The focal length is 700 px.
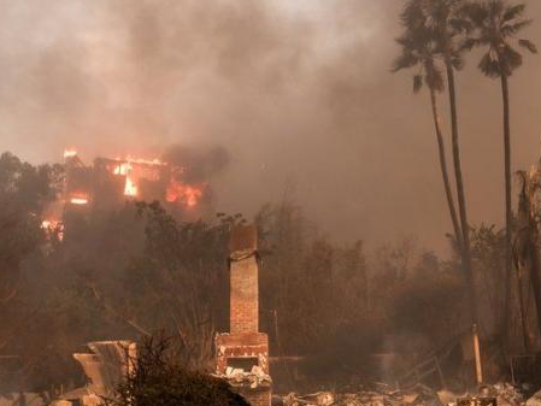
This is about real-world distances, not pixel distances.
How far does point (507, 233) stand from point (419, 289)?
19.8 feet

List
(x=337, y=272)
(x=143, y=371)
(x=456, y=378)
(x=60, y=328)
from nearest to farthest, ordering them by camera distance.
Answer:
(x=143, y=371) < (x=456, y=378) < (x=60, y=328) < (x=337, y=272)

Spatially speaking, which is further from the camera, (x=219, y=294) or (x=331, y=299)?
(x=331, y=299)

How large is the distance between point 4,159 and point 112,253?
15365mm

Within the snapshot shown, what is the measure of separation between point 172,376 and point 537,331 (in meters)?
27.5

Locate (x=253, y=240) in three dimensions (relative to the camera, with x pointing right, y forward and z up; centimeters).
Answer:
(-50, 2052, -110)

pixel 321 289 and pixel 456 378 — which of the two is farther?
pixel 321 289

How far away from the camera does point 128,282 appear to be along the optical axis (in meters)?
37.3

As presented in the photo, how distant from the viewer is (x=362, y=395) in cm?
2241

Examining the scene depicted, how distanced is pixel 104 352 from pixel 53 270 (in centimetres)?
2706

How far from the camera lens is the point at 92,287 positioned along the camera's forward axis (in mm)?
33693

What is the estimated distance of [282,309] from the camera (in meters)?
31.7

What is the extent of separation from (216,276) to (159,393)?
2070 centimetres

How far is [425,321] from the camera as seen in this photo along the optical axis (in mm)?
33966

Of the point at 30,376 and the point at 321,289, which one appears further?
the point at 321,289

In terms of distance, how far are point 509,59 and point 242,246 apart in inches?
719

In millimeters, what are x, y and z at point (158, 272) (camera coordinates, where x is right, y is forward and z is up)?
(-5779, 35763, -3607)

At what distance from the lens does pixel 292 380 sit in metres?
27.1

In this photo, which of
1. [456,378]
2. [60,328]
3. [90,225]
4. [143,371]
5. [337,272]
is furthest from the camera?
[90,225]

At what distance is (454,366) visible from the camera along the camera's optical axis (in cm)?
2533

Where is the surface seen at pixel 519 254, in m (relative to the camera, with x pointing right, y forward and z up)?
(8.92, 25.89, -1.86)

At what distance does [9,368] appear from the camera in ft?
84.8

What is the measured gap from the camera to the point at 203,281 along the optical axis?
95.6ft
